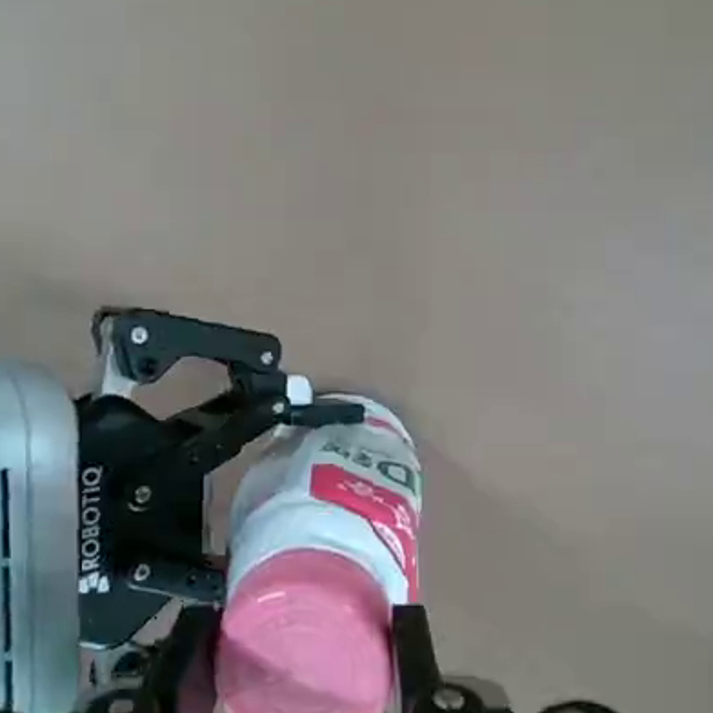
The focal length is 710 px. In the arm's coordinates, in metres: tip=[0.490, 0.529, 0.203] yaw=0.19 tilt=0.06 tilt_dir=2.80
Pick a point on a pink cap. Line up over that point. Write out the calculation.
Pink cap: at (304, 653)
Spot straight below the gripper: (307, 633)
Gap right in the picture: about 0.000 m
Gap up in the picture: about 0.001 m
Picture right, in the arm's axes = (cos(yaw), sin(yaw)) = (cos(0.19), sin(0.19)) = (0.982, 0.189)
Picture up, in the arm's axes = (-sin(yaw), cos(yaw)) = (-0.189, 0.982)
Move = gap right * picture right + gap up * picture up = 0.000 * (0.982, 0.189) + 0.001 * (-0.189, 0.982) = (0.000, 0.001) m
New position = tip + move = (0.490, 0.529) + (0.000, 0.001) = (0.490, 0.530) m
Length of the move = sqrt(0.000^2 + 0.001^2) = 0.001 m
Lined up before moving (within 0.02 m)? 0.001 < 0.02, so yes
